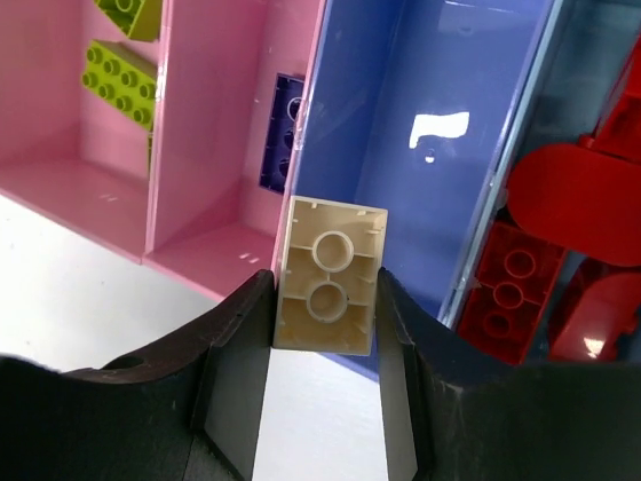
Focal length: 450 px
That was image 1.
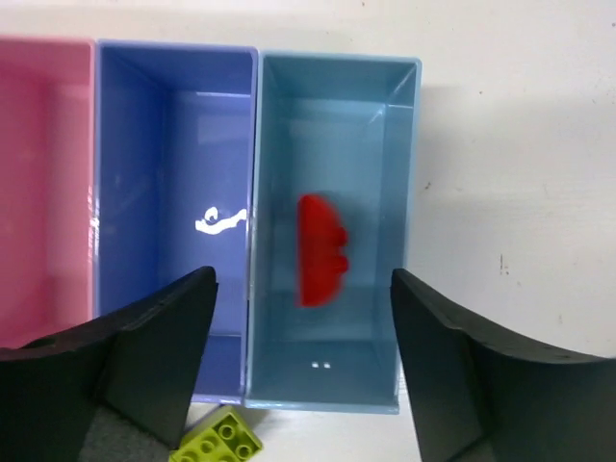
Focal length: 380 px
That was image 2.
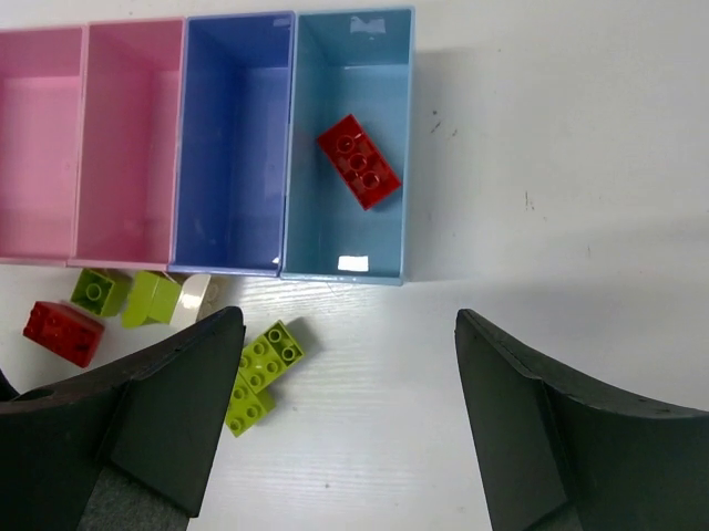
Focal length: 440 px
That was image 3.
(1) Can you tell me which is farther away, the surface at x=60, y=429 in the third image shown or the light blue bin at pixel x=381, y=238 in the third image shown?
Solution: The light blue bin at pixel x=381, y=238 in the third image shown.
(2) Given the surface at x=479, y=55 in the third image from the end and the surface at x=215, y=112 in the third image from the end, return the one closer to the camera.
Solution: The surface at x=479, y=55 in the third image from the end.
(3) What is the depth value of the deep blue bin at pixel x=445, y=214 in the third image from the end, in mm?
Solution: Approx. 225 millimetres.
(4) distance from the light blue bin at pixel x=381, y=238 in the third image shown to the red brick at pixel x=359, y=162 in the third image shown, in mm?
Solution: Approx. 58 millimetres.
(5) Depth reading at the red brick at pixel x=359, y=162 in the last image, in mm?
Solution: Approx. 311 millimetres.
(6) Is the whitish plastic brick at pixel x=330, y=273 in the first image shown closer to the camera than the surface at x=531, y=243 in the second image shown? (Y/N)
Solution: Y.
